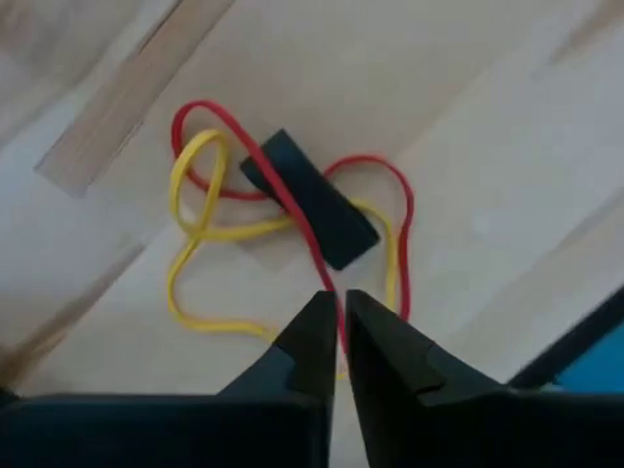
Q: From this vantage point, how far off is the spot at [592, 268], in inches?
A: 8.1in
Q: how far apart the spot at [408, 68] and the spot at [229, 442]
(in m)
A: 0.142m
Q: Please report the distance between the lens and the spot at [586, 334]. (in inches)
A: 8.8in
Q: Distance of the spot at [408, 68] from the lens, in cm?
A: 14.8cm
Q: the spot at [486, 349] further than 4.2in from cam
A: Yes
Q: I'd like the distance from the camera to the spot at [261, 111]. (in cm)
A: 14.3cm
